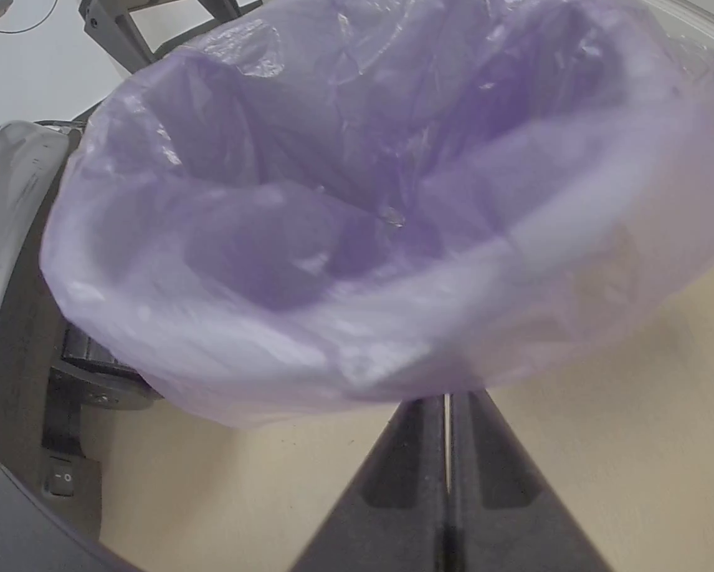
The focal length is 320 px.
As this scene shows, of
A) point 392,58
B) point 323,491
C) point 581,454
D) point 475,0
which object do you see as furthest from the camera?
point 323,491

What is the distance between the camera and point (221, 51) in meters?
0.157

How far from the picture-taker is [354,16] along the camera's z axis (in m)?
0.147

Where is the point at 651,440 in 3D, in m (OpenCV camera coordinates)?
(0.218, 0.139, 0.182)

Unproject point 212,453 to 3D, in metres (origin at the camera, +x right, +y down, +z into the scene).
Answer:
(-0.140, 0.158, 0.295)

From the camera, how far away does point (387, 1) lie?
0.137 metres

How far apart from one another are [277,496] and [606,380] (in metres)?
0.289

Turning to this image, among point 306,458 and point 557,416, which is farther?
point 306,458

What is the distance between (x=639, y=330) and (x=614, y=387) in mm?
59

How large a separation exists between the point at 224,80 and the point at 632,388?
36.8 centimetres

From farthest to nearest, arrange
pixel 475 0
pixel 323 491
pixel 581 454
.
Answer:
pixel 323 491 > pixel 581 454 > pixel 475 0

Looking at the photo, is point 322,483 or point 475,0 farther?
point 322,483

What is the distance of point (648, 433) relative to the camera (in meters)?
0.186

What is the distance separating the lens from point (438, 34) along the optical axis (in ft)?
0.439

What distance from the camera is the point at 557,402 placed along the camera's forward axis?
22.6 cm

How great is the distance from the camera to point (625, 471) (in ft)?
0.599

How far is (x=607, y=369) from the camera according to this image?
0.219m

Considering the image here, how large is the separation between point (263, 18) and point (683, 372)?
415 millimetres

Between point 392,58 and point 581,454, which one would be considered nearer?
point 392,58

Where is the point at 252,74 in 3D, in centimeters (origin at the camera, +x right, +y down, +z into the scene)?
(-6.7, -11.6, 16.3)

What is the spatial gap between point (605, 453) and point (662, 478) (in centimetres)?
5.5

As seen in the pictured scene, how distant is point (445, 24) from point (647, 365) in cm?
30.3

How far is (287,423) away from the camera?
29.3 centimetres
